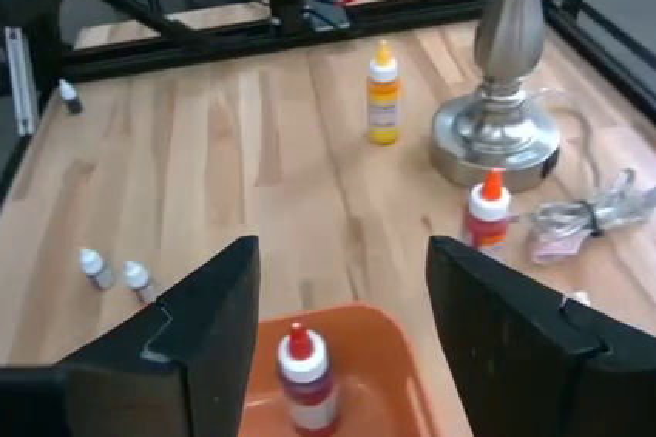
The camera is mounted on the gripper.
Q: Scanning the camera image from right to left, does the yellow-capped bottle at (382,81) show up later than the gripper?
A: No.
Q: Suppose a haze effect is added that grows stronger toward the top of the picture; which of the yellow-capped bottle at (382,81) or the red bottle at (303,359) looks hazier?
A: The yellow-capped bottle.
